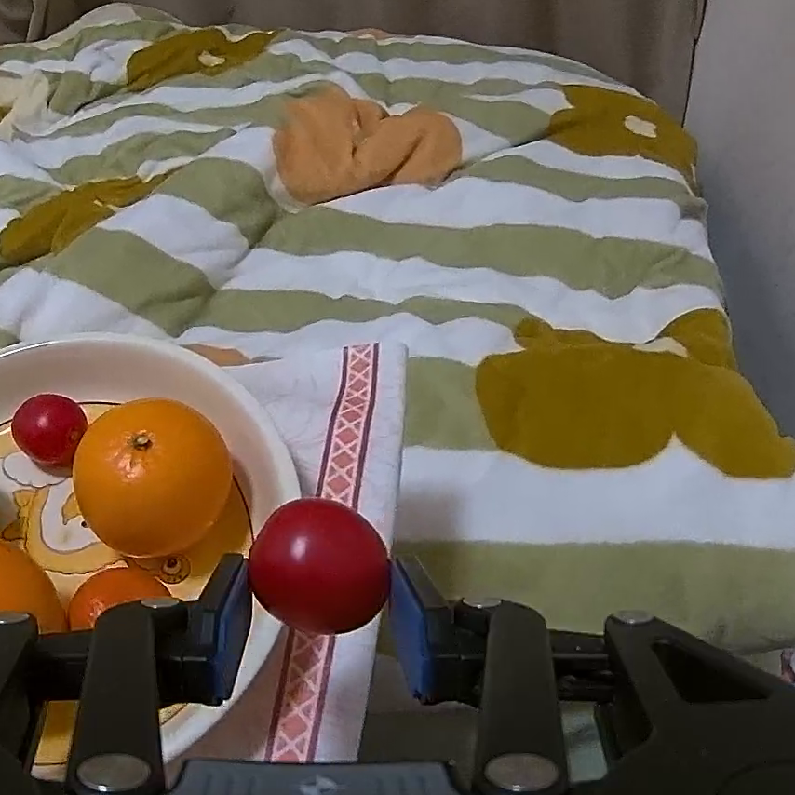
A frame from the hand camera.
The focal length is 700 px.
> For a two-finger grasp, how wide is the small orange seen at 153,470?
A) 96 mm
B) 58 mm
B)
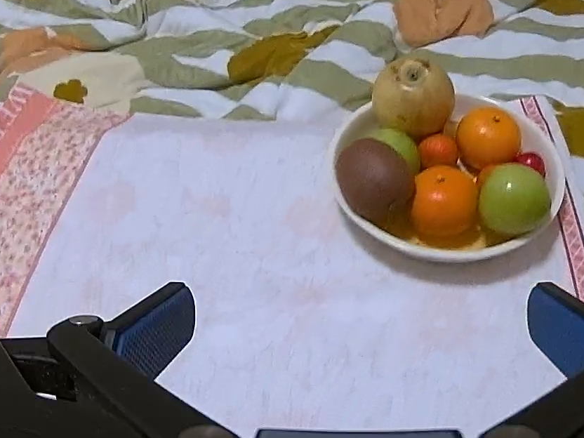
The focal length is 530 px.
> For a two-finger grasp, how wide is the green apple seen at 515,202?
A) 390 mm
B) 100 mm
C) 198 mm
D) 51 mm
D)
